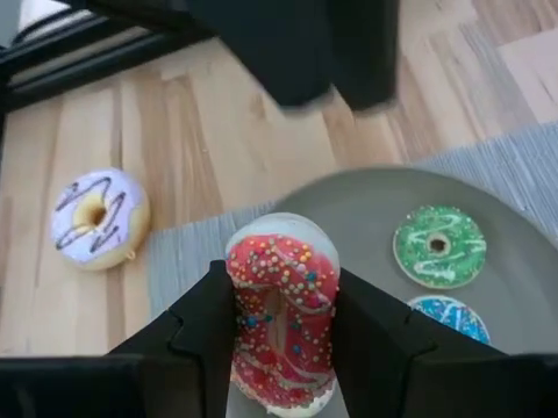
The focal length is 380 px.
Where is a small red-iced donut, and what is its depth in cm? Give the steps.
Location: (281, 254)
Opposite edges: (240, 315), (333, 315)
Apparent span = 333 − 240 = 93 px
True span ≈ 2.2 cm
Distance from the camera = focal length × true span ÷ apparent span = 380 × 2.2 ÷ 93 = 9.0 cm
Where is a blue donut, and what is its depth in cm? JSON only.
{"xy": [442, 308], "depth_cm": 20.5}
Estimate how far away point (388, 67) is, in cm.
9.5
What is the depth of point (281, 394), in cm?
9.3
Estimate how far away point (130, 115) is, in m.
0.35
